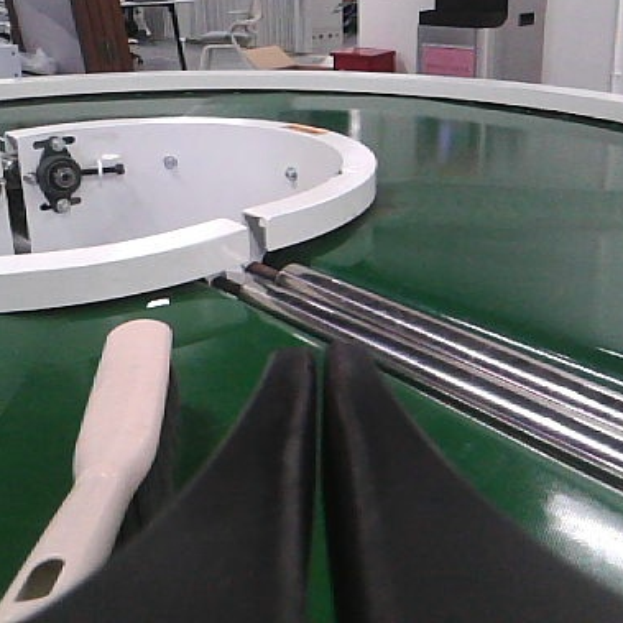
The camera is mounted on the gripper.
So is the broom located at (x=117, y=426) left of the fingers, or right of them?
left
How much farther forward along the gripper's axis is the broom located at (x=117, y=426) than the fingertips (cm)? Round it.
21 centimetres
